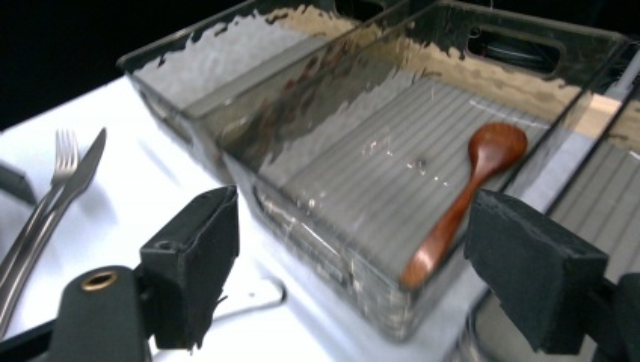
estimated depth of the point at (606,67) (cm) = 21.7
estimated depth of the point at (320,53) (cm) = 28.0
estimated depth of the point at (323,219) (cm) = 25.1
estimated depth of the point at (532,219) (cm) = 7.5
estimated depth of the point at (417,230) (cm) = 23.6
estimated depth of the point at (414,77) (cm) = 34.9
